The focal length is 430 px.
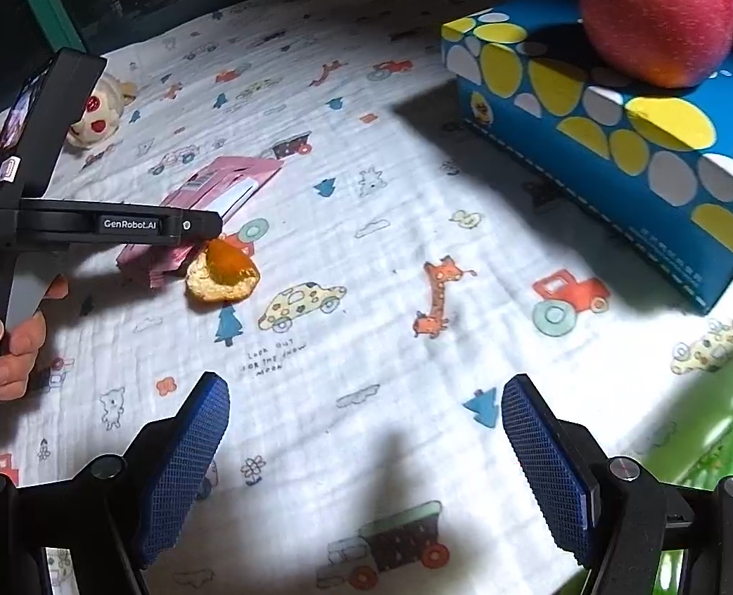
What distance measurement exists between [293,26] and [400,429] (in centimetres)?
53.2

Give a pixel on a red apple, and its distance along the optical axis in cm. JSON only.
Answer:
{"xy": [656, 1], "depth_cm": 11.5}

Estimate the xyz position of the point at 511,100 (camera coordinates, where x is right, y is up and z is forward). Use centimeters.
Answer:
(8.3, 11.0, 21.8)

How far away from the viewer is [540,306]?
7.96 inches

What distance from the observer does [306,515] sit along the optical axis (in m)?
0.17

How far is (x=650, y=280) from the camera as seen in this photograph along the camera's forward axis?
0.19 metres

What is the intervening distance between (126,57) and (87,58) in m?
0.48

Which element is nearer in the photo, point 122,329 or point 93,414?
point 93,414

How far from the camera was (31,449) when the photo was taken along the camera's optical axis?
0.701ft

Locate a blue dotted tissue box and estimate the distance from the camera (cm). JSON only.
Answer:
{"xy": [643, 149], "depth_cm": 15.3}

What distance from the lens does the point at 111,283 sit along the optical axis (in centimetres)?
28.3

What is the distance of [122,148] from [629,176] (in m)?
0.46

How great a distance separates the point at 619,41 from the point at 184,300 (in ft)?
0.91

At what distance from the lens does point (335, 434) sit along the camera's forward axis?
19.1 cm

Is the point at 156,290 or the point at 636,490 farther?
the point at 156,290

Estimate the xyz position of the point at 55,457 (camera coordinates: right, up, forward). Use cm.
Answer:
(-19.4, -10.5, 20.8)

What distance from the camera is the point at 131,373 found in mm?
235

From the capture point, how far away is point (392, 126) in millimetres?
315
